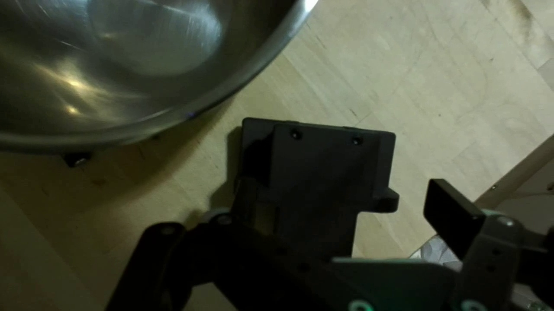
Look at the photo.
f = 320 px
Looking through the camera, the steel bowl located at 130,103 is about 0.214 m away.
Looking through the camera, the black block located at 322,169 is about 0.181 m away.
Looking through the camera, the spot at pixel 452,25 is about 0.234 m away.
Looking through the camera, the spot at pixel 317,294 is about 0.073 m away.
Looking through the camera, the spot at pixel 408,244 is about 0.232 m away.
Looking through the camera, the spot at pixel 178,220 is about 0.224 m away.
